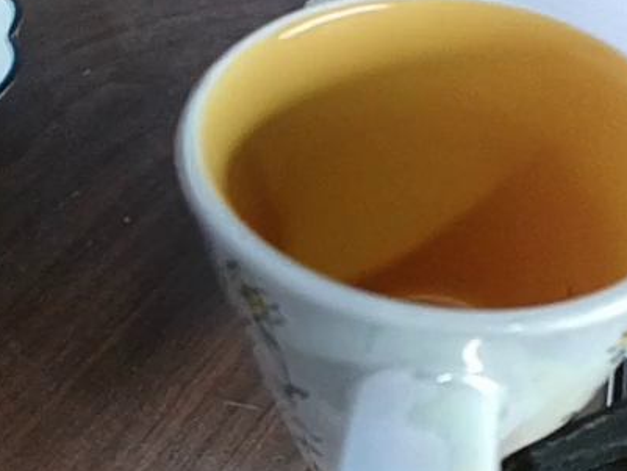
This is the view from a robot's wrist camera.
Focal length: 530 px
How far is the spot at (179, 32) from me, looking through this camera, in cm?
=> 32.3 centimeters
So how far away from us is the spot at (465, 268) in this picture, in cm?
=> 13.6 centimeters
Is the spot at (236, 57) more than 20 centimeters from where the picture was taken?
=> no
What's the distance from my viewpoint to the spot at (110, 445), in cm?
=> 19.1 centimeters
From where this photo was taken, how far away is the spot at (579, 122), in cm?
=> 10.0 centimeters
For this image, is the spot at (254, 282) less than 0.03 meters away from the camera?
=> no
